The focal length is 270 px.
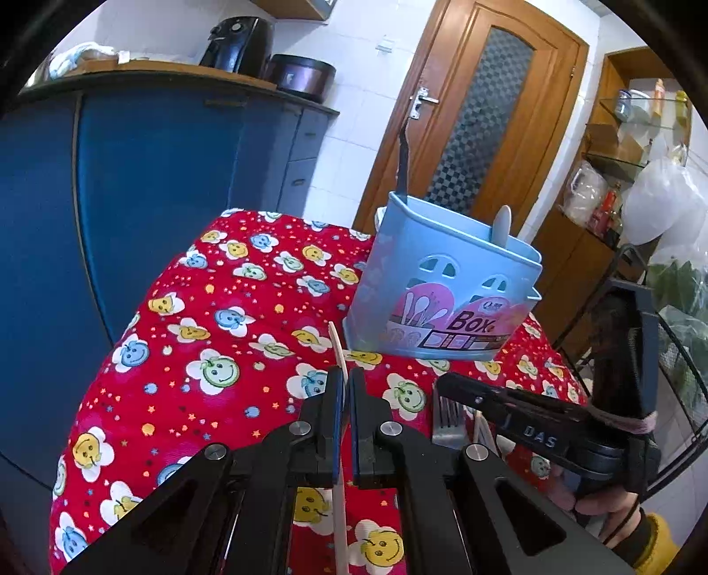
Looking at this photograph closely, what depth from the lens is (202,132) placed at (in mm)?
444

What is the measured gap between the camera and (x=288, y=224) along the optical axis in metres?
0.41

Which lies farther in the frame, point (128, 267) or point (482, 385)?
point (128, 267)

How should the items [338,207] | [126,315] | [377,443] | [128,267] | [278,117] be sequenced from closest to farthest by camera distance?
[377,443]
[128,267]
[126,315]
[278,117]
[338,207]

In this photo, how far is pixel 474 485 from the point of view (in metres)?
0.05

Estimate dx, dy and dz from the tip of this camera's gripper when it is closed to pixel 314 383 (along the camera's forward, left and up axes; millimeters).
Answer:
(63, 25, -24)

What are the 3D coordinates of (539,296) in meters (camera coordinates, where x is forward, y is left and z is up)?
(0.248, -0.209, 0.007)

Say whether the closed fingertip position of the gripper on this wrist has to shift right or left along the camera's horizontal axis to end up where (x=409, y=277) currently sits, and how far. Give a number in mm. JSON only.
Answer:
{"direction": "right", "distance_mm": 45}

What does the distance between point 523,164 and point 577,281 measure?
0.70m

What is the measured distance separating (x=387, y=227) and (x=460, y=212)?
1305 mm

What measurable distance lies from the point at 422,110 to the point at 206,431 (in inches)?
55.98

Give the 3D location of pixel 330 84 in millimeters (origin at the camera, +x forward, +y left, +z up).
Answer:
(944, 82, 988)

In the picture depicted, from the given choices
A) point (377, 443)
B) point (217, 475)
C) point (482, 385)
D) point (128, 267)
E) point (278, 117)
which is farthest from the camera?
point (278, 117)

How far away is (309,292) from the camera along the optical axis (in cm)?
30.0

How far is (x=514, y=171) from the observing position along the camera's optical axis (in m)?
1.11

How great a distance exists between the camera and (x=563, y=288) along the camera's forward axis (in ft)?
2.77

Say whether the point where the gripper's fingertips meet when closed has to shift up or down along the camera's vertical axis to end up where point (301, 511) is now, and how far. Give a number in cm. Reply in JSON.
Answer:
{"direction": "down", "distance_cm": 8.7}

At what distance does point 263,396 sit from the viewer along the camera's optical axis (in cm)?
17.5

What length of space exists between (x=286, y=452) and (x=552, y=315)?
1169mm

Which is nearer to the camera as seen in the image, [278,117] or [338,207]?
[278,117]

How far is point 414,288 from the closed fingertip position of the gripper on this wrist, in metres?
0.10

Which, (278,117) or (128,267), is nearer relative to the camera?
(128,267)

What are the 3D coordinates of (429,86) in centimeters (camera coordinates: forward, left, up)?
(96.3, -38.6, 103.6)

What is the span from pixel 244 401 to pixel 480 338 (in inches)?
8.82

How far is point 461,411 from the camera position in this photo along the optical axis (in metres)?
0.20

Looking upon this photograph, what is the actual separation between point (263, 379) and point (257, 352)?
2.9 centimetres

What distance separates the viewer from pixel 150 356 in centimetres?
16.3
